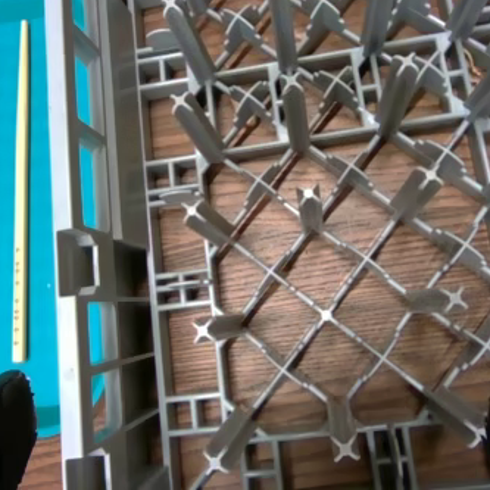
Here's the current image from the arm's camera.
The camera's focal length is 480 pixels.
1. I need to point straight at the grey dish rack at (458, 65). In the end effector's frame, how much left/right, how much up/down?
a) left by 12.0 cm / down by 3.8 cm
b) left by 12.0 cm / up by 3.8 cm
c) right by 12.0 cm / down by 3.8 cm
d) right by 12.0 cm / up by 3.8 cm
d
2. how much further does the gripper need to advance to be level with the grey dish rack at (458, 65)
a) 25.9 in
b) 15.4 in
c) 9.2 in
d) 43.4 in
c
